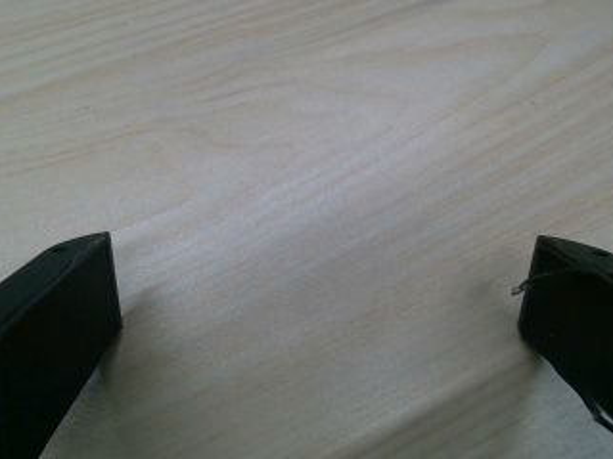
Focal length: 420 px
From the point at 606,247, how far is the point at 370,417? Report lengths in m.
0.088 m
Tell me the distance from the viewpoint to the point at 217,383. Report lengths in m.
0.106 m
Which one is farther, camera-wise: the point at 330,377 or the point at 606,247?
the point at 606,247
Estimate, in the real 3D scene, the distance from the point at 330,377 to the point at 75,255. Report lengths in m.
0.069 m
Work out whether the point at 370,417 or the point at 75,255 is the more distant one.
the point at 370,417
